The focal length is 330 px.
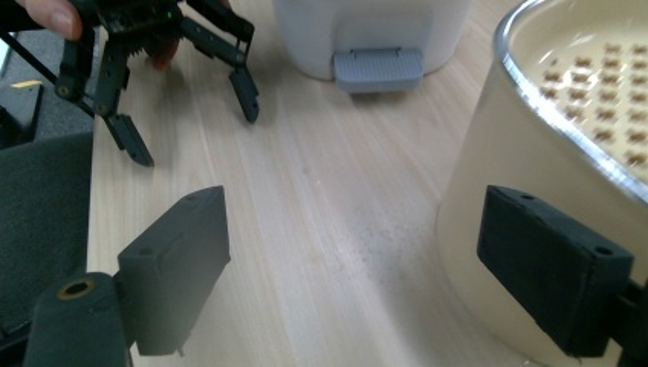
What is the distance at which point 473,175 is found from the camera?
146 mm

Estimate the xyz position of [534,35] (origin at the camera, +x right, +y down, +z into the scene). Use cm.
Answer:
(8.5, -5.9, 13.2)

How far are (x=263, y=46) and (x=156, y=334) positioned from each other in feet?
1.011

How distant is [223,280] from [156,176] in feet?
0.323

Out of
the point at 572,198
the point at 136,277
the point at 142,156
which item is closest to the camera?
the point at 136,277

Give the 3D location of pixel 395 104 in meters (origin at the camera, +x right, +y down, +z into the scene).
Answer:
(0.059, -0.065, 0.276)

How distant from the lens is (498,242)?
0.085 metres

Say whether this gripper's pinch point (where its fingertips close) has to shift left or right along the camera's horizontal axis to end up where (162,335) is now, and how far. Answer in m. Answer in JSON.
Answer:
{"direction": "left", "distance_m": 0.038}

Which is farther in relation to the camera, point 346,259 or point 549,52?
point 346,259

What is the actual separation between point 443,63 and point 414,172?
11.5cm

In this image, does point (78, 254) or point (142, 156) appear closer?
point (142, 156)

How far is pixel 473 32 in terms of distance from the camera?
1.071ft

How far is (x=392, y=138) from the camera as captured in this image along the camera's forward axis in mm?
257

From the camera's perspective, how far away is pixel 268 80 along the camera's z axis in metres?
0.296

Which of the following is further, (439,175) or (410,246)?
(439,175)

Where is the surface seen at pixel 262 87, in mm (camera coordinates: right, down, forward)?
(-54, -83, 290)

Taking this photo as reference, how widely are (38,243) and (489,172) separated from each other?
0.367 m

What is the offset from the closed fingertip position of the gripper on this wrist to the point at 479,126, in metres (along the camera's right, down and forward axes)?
(0.055, -0.030, 0.023)

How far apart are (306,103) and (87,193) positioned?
0.233 metres

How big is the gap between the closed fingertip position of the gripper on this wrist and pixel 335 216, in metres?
0.111

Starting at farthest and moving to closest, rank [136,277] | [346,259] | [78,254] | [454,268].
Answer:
[78,254] → [346,259] → [454,268] → [136,277]

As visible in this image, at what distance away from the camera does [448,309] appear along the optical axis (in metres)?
0.188

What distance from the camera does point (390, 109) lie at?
27.3cm

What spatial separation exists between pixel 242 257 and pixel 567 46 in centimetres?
20.0

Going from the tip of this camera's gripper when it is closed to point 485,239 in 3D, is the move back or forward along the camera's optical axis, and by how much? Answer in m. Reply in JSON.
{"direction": "back", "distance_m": 0.021}

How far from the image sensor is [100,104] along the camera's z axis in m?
0.219

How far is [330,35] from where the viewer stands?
0.826ft
